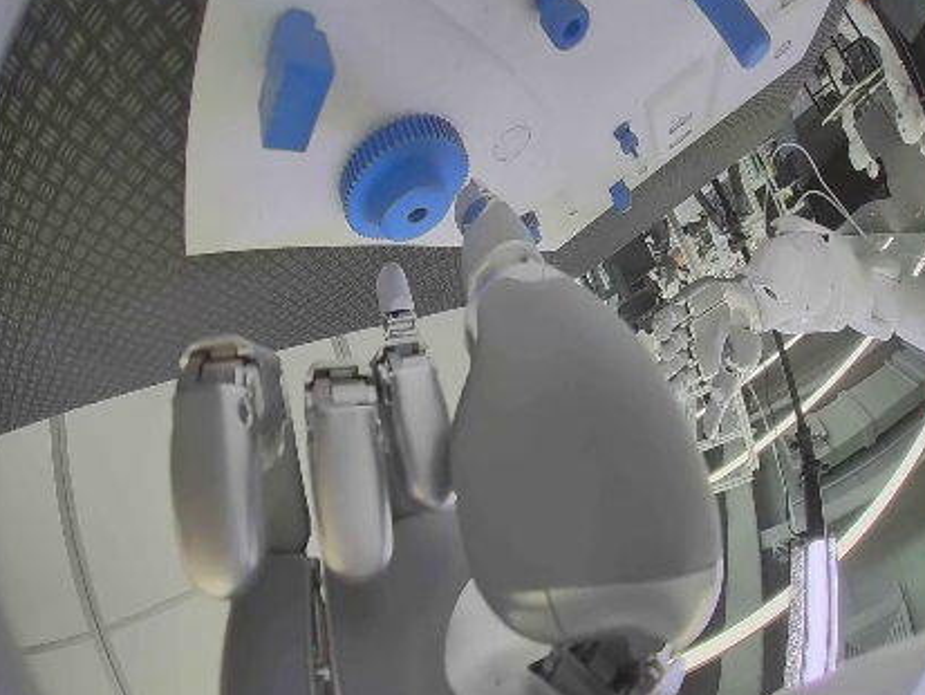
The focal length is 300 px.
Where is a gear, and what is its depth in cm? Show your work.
Location: (406, 173)
Edge pixels: (352, 229), (454, 128)
Size in pixels = √((454 − 352)² + (229 − 128)²) = 144 px
True size ≈ 5.8 cm
Depth = focal length × true size ÷ size in pixels = 300 × 5.8 ÷ 144 = 12.1 cm
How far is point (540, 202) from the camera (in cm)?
24.4
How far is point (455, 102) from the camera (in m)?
0.114
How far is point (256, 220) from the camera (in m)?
0.109
